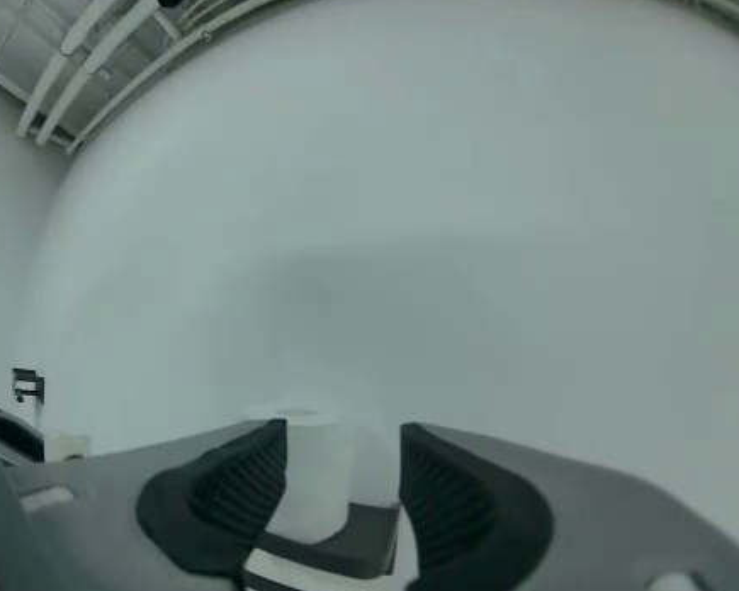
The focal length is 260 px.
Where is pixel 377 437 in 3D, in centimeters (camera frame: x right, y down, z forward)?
(1.1, 14.1, 23.8)

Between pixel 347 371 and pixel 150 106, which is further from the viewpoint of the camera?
pixel 150 106

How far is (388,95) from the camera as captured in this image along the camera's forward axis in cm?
35.7

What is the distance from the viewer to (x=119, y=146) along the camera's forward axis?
644mm

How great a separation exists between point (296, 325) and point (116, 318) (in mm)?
425

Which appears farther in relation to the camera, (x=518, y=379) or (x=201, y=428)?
(x=201, y=428)

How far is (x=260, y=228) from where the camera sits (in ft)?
1.09

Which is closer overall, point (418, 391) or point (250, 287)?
point (418, 391)

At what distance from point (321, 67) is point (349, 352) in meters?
0.56

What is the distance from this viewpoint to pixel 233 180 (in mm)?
373

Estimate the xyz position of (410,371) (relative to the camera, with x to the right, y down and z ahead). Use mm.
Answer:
(41, 75, 250)

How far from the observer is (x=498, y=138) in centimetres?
29.8

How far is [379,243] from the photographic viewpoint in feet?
0.95

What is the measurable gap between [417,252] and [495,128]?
0.714ft

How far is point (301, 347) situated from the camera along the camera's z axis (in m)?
0.28

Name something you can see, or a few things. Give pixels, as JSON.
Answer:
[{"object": "roll", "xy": [320, 472]}]

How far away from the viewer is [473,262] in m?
0.27

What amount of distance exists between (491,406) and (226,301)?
33.7 centimetres
